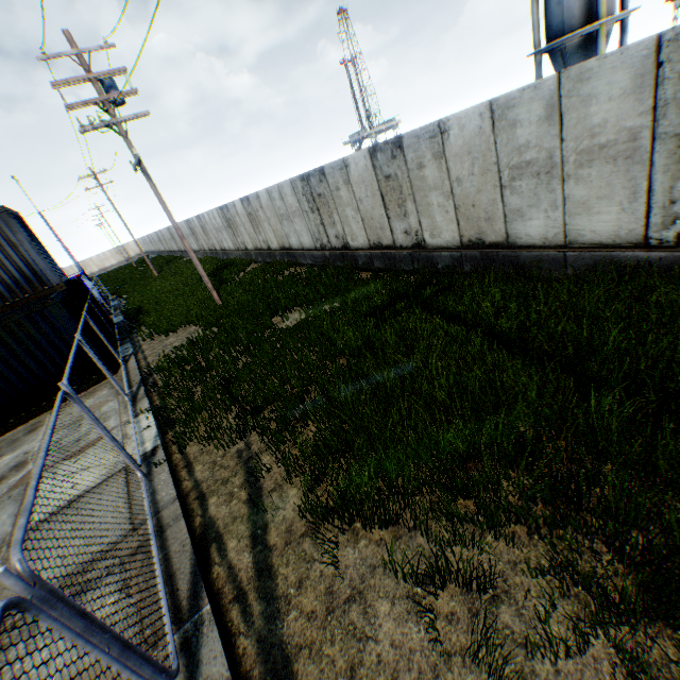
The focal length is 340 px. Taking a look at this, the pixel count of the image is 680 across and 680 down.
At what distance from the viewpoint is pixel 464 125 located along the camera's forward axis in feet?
23.0

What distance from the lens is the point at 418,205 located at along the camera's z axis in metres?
9.05

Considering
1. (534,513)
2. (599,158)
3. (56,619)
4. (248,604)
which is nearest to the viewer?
(56,619)

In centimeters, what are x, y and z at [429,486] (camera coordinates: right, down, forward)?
(109, 177, 411)

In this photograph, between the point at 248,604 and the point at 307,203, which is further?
the point at 307,203

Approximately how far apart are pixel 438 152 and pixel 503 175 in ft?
5.46

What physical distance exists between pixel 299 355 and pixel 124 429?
4.46 meters

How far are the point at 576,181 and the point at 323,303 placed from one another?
6.96 m

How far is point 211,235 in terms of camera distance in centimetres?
2612

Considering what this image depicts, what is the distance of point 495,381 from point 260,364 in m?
5.24

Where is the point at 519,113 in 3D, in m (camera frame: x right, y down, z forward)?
(3.24, -4.10, 6.15)

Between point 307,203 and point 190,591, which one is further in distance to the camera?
point 307,203

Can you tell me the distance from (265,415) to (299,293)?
6169 millimetres

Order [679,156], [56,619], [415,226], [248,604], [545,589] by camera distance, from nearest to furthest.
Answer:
[56,619] < [545,589] < [248,604] < [679,156] < [415,226]

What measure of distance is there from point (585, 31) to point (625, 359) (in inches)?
889

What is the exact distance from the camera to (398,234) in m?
10.2

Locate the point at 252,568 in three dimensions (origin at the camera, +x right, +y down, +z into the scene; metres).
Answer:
(-1.07, 2.80, 4.16)

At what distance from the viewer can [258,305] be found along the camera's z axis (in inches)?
463

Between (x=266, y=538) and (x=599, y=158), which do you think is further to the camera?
(x=599, y=158)

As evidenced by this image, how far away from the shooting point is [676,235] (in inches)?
211

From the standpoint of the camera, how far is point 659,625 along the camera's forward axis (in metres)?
2.63

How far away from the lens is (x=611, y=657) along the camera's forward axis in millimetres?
2580

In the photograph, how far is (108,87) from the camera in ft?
38.1
